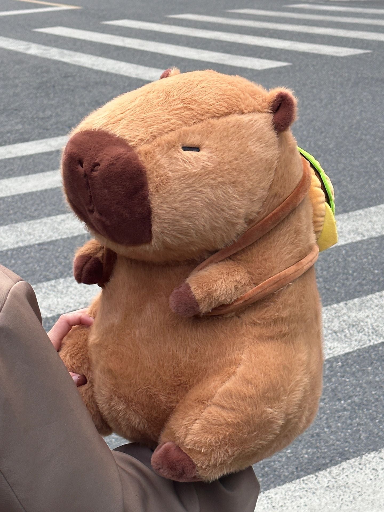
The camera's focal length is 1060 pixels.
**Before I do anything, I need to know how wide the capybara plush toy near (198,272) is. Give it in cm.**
25.0 cm

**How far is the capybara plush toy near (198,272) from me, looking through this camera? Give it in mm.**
1124 mm

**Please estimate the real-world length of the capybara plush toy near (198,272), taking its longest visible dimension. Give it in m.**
0.430 m

